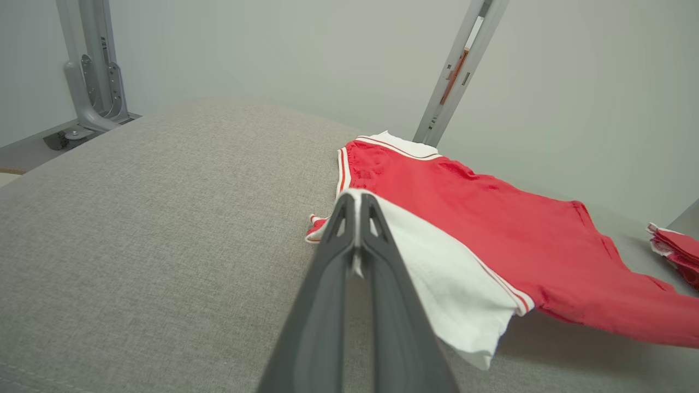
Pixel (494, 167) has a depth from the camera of 854 mm.
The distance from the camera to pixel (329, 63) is 760 mm.
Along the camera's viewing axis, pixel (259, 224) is 256 mm out.
